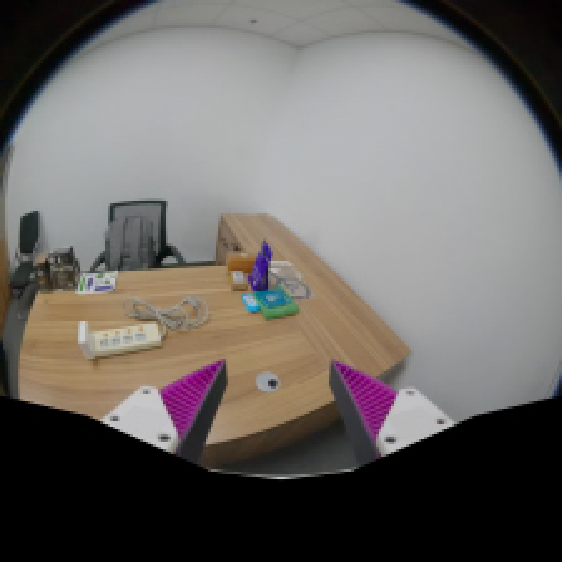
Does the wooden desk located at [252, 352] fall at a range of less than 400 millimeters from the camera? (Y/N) N
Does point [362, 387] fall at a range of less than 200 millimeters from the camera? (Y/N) Y
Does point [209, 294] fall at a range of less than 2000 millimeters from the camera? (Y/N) Y
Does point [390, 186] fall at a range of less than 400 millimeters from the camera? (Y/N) N
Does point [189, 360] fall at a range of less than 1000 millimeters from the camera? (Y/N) Y
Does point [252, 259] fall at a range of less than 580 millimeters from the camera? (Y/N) N
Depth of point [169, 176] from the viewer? Approximately 1523 millimeters
